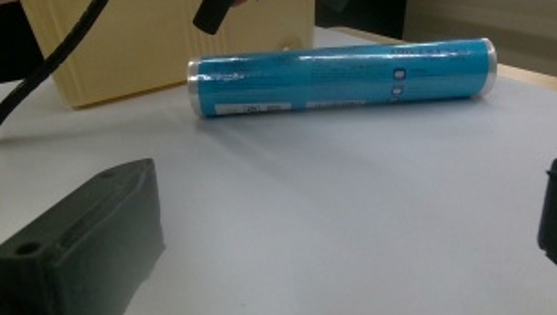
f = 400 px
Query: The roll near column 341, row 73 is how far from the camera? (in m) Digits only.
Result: 0.373
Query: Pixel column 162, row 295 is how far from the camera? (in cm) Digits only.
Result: 21.6
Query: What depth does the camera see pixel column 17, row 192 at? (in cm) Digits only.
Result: 31.9
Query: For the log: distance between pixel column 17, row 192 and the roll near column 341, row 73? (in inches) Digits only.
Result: 11.2
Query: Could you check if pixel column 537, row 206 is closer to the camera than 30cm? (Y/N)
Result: Y
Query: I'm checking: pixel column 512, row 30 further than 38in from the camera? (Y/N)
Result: Y
